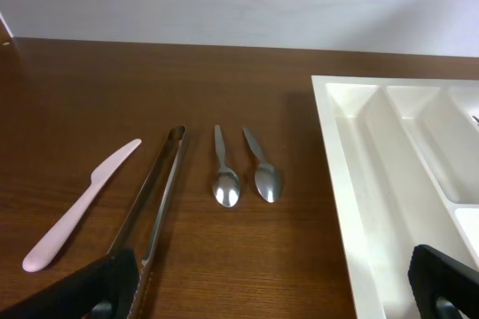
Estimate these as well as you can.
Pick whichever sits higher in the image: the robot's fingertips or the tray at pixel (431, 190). the tray at pixel (431, 190)
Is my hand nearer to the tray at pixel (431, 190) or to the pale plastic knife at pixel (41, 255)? the tray
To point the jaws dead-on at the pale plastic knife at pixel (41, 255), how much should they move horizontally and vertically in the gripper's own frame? left by 19.5 cm, down by 10.4 cm
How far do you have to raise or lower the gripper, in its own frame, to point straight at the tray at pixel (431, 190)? down by 6.3 cm
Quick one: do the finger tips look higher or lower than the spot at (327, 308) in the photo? higher
